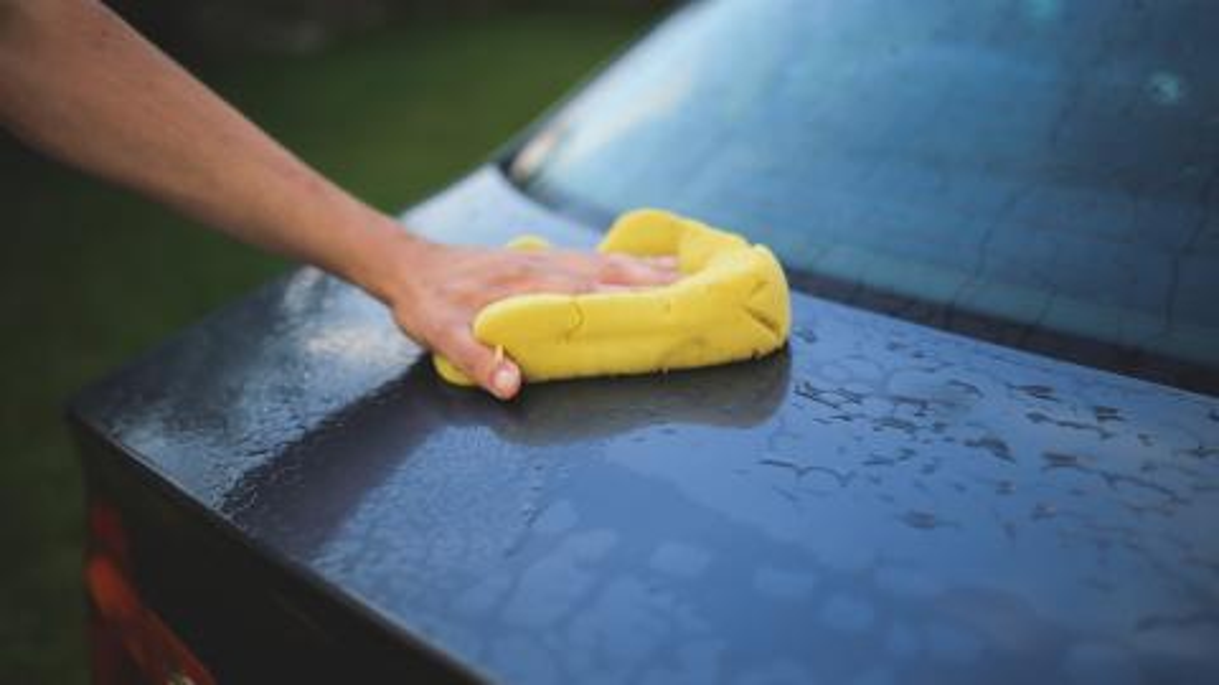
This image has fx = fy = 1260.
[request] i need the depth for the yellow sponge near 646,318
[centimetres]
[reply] 69.4cm
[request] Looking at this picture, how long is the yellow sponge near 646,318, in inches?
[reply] 7.9in
